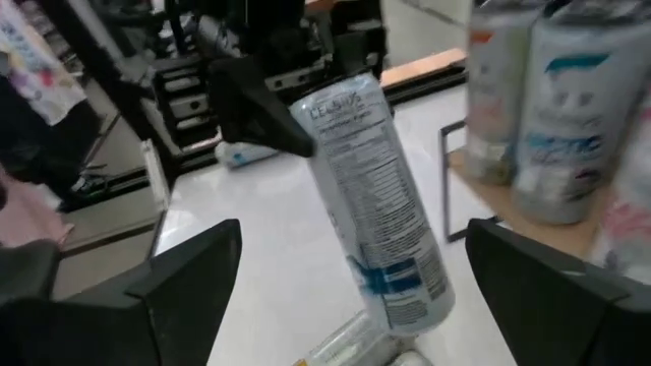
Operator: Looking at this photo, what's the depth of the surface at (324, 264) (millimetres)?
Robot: 467 millimetres
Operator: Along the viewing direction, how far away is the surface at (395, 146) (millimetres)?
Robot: 185 millimetres
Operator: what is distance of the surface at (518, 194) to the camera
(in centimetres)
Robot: 26.6 centimetres
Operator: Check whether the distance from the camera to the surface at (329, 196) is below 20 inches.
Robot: yes
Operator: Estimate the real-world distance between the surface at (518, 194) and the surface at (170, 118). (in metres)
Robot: 0.265 metres
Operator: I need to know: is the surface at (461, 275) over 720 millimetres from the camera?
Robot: no
